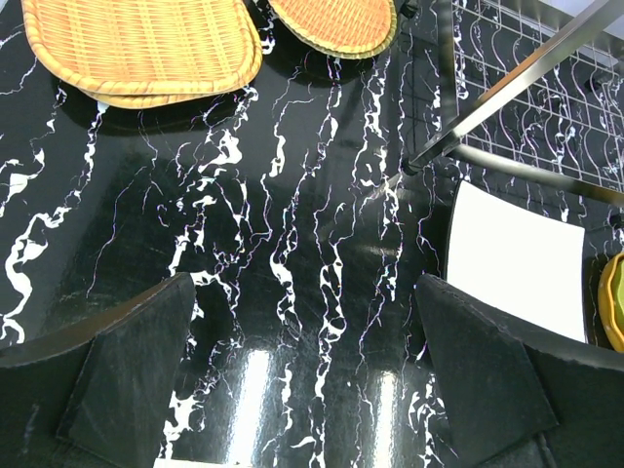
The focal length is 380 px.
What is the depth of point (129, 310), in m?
0.104
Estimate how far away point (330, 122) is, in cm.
45.3
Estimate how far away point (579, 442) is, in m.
0.064
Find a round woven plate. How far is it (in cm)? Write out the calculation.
Location: (122, 48)
Edge pixels: (31, 47), (253, 47)
Apparent span = 253 - 31 = 222 px
Real span ≈ 19.6 cm
Depth = focal length · real span / apparent span = 380 · 19.6 / 222 = 33.5 cm
